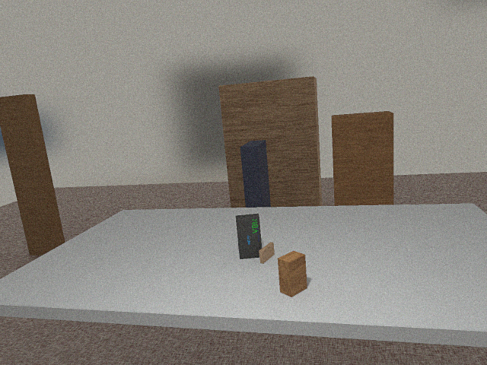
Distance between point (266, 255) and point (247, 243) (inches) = 2
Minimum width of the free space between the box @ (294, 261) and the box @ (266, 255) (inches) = 5
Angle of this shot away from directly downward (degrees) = 78
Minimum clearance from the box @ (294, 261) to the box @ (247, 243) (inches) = 6
